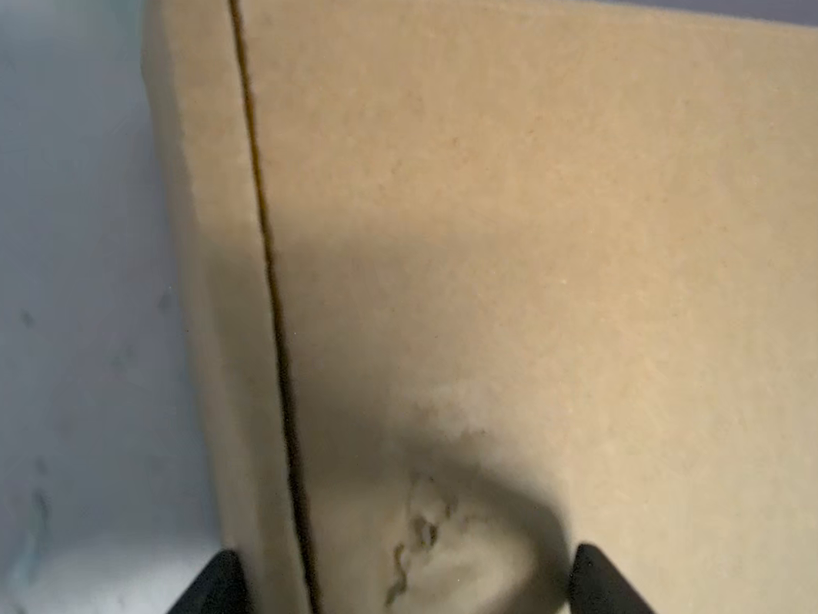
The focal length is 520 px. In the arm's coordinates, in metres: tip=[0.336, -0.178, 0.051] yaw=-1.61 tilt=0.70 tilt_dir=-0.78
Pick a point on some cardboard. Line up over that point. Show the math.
Cardboard: pixel (584, 280)
Where the gripper would land: (397, 571)
Error right in the picture ≈ 0.032 m
Error up in the picture ≈ 0.049 m
Picture right, in the arm's axes = (cos(yaw), sin(yaw)) = (cos(-1.61), sin(-1.61)) = (-0.039, -0.999)
Picture up, in the arm's axes = (-sin(yaw), cos(yaw)) = (0.999, -0.039)
Move = error right * picture right + error up * picture up = 0.032 * (-0.039, -0.999) + 0.049 * (0.999, -0.039) = (0.048, -0.034) m
New position = tip + move = (0.336, -0.178) + (0.048, -0.034) = (0.384, -0.212) m
Distance to move = sqrt(0.048^2 + (-0.034)^2) = 0.059 m
Lined up before moving (within 0.02 m)? 0.059 >= 0.02, so no
